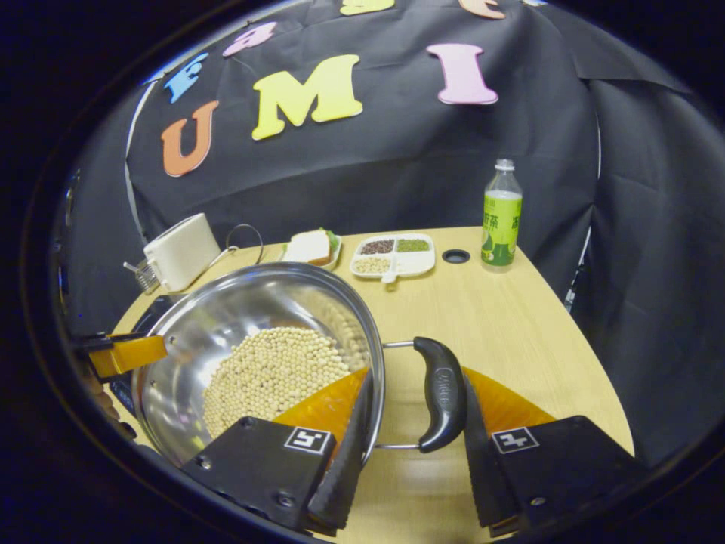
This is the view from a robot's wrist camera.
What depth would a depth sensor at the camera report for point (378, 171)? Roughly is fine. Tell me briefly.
Depth: 64 cm.

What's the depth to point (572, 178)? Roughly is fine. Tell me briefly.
Maybe 49 cm.

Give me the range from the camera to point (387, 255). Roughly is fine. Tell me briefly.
Somewhere near 48 cm.

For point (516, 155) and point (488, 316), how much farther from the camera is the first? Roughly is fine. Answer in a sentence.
That's about 23 cm.

